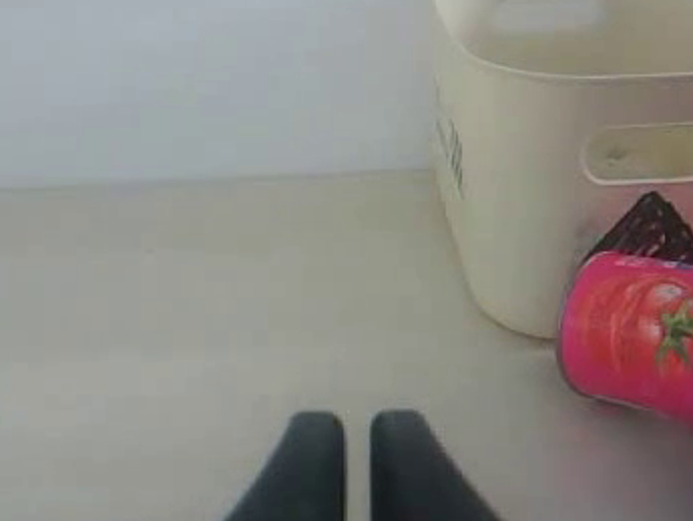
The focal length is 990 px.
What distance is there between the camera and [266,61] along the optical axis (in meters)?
0.619

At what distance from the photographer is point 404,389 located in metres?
0.460

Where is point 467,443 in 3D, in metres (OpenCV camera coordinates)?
(0.052, 0.078, 0.424)

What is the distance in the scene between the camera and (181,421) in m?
0.444

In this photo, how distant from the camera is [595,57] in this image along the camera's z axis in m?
0.625

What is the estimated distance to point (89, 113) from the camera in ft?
2.068

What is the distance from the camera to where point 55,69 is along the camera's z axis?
2.010ft

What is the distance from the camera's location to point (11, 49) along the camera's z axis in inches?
23.81

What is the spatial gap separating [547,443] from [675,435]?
0.056 m

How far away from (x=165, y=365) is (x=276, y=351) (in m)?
0.054

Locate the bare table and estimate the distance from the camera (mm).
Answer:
(27, 381), 476 mm

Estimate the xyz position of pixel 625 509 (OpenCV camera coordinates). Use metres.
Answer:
(0.109, 0.097, 0.386)

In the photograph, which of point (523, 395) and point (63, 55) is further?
point (63, 55)

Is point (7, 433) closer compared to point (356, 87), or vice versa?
point (7, 433)

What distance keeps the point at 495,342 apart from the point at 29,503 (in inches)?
8.98

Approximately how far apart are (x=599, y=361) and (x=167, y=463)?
0.183 metres

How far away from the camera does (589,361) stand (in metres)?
0.376

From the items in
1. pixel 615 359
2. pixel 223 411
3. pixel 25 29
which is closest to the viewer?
pixel 615 359
